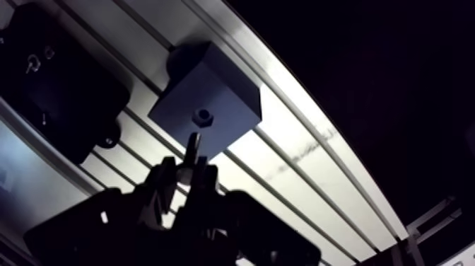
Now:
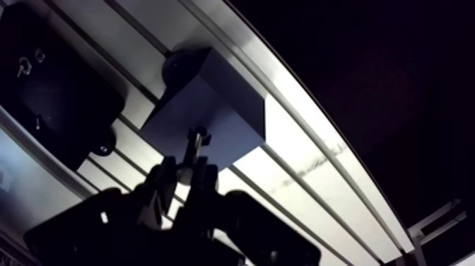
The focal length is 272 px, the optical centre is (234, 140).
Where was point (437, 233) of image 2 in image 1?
[432, 232]
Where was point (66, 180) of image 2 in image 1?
[70, 175]
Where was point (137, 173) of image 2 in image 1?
[141, 165]
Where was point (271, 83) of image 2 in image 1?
[265, 74]
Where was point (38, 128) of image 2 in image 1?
[44, 123]
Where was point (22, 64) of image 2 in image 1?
[31, 61]
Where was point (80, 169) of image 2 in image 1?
[84, 163]
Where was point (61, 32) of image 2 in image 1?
[70, 30]
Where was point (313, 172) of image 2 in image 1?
[306, 158]
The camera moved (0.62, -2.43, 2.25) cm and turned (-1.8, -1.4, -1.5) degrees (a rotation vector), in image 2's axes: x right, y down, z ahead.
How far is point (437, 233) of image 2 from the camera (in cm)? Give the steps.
Same point in image 1: (432, 232)
Lens distortion: too large to triangulate
Estimated depth: about 185.3 cm
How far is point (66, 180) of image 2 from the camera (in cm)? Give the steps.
Same point in image 1: (70, 175)
Lens distortion: too large to triangulate
Estimated depth: about 36.6 cm
